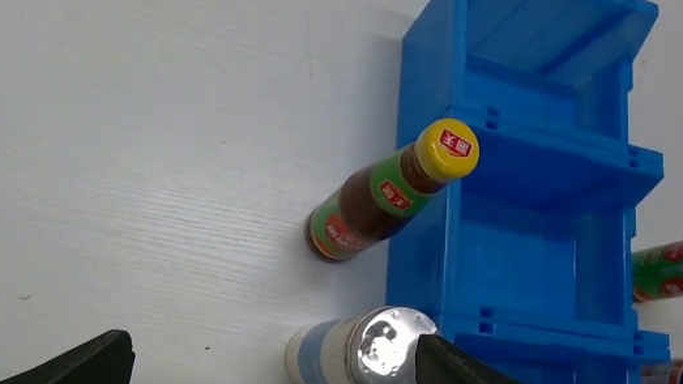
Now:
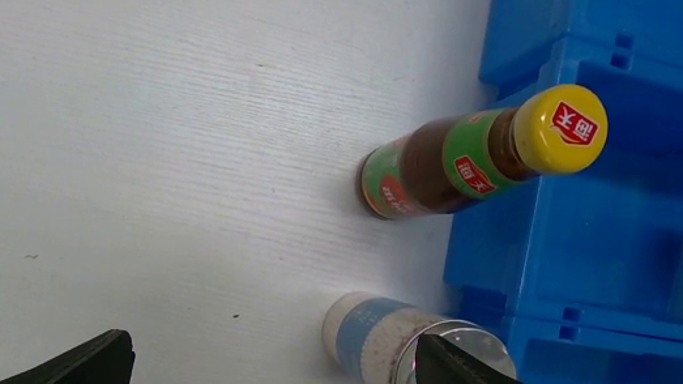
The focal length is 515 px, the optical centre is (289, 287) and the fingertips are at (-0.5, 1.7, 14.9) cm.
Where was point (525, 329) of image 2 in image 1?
[451, 325]
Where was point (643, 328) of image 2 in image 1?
[546, 323]
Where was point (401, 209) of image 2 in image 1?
[343, 243]
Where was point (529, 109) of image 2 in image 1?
[423, 135]
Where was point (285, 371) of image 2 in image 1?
out of view
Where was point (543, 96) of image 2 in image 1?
[432, 126]
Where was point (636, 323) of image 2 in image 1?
[540, 319]
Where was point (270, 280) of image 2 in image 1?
[237, 315]
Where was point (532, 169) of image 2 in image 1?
[434, 179]
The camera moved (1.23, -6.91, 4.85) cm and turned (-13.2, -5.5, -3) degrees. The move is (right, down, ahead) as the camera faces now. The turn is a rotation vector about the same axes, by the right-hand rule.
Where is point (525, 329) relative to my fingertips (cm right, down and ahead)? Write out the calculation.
Match in image 1: (451, 325)
Lens distortion: small
Corrected for the turn = (451, 325) rotated by (13.2, 5.5, 3) degrees = (510, 215)
Shift in y = 215 - 329 = -114 px
Pixels from centre = 215 - 287 = -72 px
Depth = (focal length × move down - pixels from centre × move ahead) / shift = (515 × (-6.91) - (-72) × 4.85) / (-114) = (-3558.65 - (-349.2)) / (-114) = -3209.45 / (-114) = 28.2 cm
Right of the camera ≈ 13.1 cm
Down from the camera ≈ 2.4 cm
From the fingertips = (right, down, depth) - fingertips = (13.1, 2.4, 28.2) - (-0.5, 1.7, 14.9) = (13.6, 0.7, 13.3) cm
If I closed now, would that point be between the fingertips? no
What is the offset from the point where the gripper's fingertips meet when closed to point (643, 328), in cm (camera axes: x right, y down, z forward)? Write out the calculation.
Match in image 1: (546, 323)
Lens distortion: small
Corrected for the turn = (546, 323) rotated by (13.2, 5.5, 3) degrees = (614, 218)
Shift in y = 218 - 328 = -110 px
Pixels from centre = 218 - 287 = -69 px
Depth = (focal length × move down - pixels from centre × move ahead) / shift = (515 × (-6.91) - (-69) × 4.85) / (-110) = (-3558.65 - (-334.65)) / (-110) = -3224 / (-110) = 29.3 cm
Right of the camera ≈ 20.4 cm
Down from the camera ≈ 2.4 cm
From the fingertips = (right, down, depth) - fingertips = (20.4, 2.4, 29.3) - (-0.5, 1.7, 14.9) = (20.9, 0.7, 14.4) cm
If I closed now, would that point be between the fingertips? no
